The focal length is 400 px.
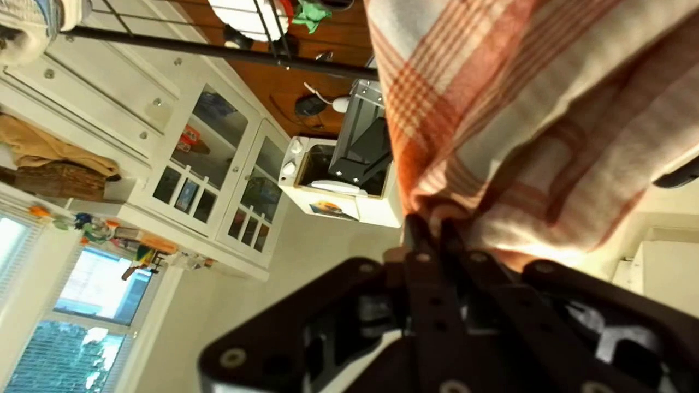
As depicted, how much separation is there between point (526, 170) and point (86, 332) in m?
2.754

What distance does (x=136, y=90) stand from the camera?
1909mm

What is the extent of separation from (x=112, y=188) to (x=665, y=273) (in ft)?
11.568

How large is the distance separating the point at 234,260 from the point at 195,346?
77.3cm

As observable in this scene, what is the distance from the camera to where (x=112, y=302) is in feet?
7.846

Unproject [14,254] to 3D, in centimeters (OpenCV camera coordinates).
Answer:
(-164.1, 27.1, 194.6)

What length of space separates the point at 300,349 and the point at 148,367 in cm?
294.2

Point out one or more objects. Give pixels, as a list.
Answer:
- towel (525, 109)

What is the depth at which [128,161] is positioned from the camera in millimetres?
1883

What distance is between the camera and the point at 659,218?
278.0cm

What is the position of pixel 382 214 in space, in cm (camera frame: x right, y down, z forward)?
(9.1, 5.0, 121.5)

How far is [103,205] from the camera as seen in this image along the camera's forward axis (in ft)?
6.431

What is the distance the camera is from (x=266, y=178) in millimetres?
2804

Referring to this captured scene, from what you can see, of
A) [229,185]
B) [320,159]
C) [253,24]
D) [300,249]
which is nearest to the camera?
[253,24]

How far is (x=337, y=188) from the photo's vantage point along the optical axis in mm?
1132

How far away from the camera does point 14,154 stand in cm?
168.6

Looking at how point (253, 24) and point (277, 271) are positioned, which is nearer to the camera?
point (253, 24)

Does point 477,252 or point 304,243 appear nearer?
point 477,252
